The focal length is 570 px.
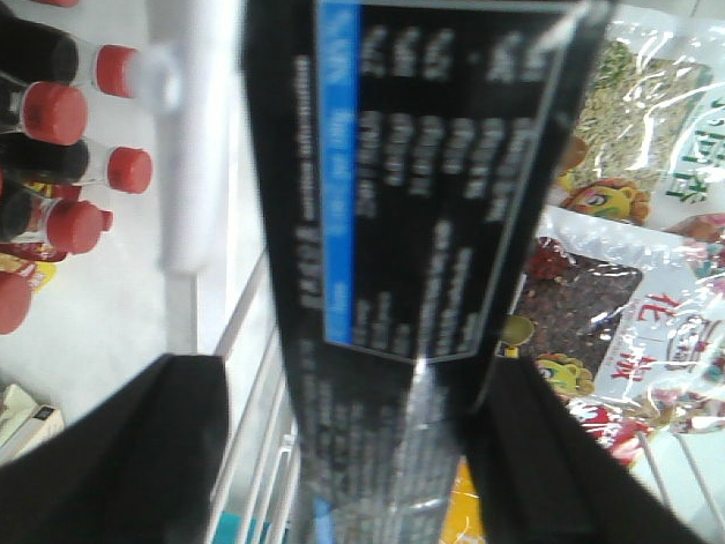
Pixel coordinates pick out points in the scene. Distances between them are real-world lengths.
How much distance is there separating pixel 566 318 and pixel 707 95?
0.485 feet

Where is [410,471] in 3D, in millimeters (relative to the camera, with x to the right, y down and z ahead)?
(8, 34, 99)

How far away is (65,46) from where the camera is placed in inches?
13.13

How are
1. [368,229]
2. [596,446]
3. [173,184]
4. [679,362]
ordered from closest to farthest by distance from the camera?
[368,229] < [596,446] < [679,362] < [173,184]

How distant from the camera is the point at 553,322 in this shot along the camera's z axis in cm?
36.6

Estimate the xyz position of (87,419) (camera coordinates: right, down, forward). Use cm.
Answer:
(-4.0, 2.1, 8.3)

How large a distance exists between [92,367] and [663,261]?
0.557 meters

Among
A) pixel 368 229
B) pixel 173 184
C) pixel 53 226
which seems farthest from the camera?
pixel 173 184

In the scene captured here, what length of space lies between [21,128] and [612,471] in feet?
1.040

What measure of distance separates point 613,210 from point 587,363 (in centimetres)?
10.0

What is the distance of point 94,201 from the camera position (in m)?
0.472

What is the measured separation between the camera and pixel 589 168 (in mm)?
340

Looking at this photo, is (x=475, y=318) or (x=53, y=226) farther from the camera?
(x=53, y=226)

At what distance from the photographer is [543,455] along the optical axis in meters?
0.082

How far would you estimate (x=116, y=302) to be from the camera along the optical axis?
1.826ft

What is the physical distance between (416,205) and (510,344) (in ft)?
1.097

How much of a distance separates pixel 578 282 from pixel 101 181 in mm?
321

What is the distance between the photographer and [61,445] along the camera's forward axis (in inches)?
3.04

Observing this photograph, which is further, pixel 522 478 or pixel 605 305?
pixel 605 305

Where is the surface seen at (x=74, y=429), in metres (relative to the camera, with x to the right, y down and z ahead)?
(-0.041, 0.022, 0.081)

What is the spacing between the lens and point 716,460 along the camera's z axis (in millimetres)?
551

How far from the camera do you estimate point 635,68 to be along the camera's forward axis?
1.002 ft

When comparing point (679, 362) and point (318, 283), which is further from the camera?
point (679, 362)
